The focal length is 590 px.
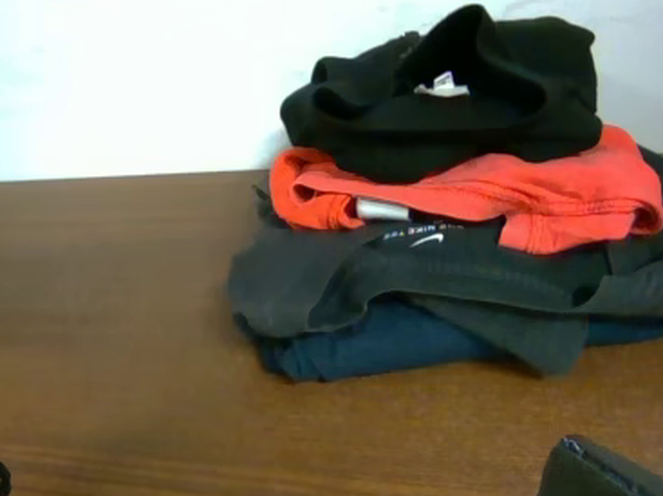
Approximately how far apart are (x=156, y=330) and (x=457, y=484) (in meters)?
0.222

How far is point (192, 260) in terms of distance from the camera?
0.481 m

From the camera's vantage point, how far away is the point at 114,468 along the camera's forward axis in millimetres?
301

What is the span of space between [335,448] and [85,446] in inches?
5.48

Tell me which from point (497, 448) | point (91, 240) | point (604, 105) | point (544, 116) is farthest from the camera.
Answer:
point (604, 105)

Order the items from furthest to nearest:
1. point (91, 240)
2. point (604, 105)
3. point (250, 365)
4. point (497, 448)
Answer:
point (604, 105) > point (91, 240) > point (250, 365) > point (497, 448)

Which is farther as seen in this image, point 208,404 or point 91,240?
point 91,240

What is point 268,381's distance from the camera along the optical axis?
35.4cm

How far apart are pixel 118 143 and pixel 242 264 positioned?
35.3cm

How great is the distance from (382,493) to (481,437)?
63mm

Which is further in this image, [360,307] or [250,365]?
[250,365]

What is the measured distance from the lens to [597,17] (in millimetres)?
541

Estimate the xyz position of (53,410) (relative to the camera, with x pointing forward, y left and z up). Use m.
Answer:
(0.339, 0.169, -0.099)

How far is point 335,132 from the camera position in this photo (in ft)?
1.174

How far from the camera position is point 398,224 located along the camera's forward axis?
1.158 ft

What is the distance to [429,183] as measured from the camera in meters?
0.350

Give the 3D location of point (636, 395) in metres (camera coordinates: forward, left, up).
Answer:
(0.334, -0.164, -0.080)

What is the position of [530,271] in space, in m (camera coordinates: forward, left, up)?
(0.334, -0.108, -0.013)

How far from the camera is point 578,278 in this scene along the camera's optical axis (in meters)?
0.343

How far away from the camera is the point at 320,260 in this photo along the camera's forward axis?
0.340 meters

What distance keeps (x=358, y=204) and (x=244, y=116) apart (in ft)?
0.958

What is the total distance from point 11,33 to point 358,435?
0.535 meters

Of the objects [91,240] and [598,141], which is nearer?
[598,141]
